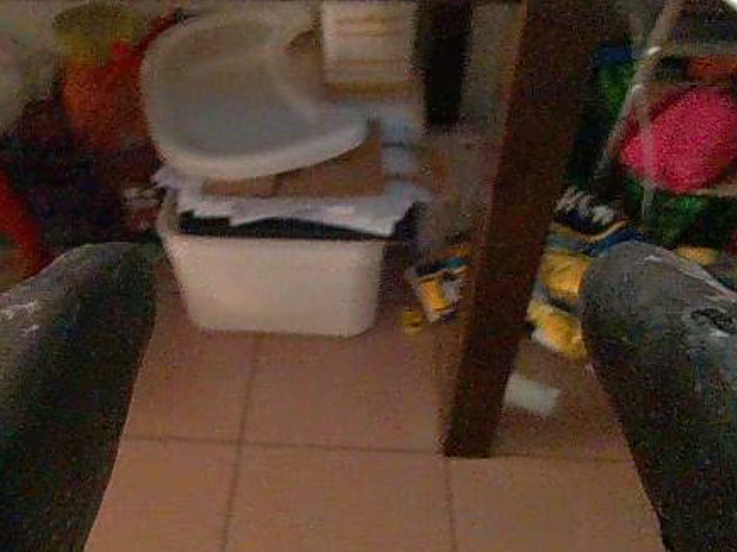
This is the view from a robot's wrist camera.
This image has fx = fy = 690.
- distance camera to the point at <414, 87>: 1.01 metres
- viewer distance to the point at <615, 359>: 0.09 metres
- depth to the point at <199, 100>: 0.95 metres
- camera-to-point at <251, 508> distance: 0.85 metres
